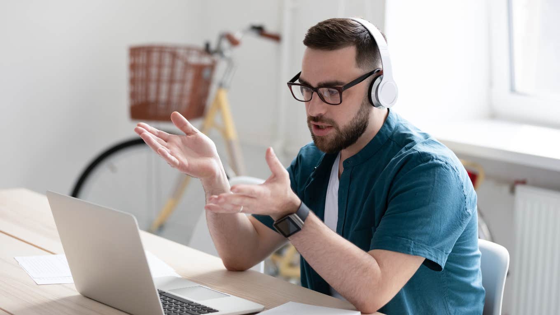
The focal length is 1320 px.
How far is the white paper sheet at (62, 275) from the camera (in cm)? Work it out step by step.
Edges: (23, 270), (168, 265)
Real size ~ 31.0 cm
Apparent size = sqrt((168 - 23)**2 + (270 - 265)**2) = 145 px
Depth = focal length * real size / apparent size = 1320 * 31.0 / 145 = 282.2 cm
